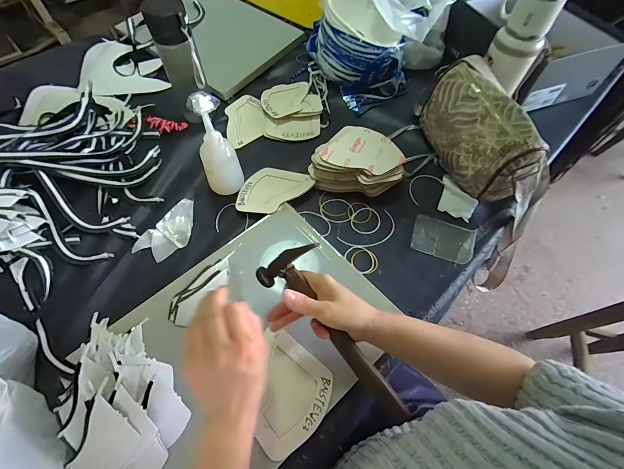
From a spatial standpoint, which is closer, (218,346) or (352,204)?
(218,346)

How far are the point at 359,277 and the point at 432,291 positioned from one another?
0.406 ft

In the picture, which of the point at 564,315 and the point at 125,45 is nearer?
the point at 125,45

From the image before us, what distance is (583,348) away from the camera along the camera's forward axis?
1.135m

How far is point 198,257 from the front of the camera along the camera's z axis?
20.00 inches

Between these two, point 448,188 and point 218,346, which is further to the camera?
point 448,188

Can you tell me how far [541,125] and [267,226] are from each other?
927mm

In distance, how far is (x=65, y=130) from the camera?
1.939ft

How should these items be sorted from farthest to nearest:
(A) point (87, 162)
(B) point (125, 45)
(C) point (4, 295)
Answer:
1. (B) point (125, 45)
2. (A) point (87, 162)
3. (C) point (4, 295)

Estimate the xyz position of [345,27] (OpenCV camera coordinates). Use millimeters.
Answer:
(68, -422, 620)

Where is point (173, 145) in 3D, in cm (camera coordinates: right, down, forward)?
(-28.1, -18.0, 61.7)

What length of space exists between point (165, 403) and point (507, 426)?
1.159 feet

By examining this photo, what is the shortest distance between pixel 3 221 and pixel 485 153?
799 mm

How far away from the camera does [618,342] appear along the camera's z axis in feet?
3.396

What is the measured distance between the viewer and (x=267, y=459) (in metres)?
0.360

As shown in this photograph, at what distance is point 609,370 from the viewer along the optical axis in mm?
1136

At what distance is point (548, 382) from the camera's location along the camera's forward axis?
0.315 m

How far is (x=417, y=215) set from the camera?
555 mm

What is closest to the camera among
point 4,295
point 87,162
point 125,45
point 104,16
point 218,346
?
point 218,346

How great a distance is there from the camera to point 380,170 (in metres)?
0.527

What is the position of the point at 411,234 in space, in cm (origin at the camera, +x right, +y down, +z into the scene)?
(17.8, 0.0, 54.4)

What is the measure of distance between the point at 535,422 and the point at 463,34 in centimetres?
93.2

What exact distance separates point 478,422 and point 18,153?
2.578 feet
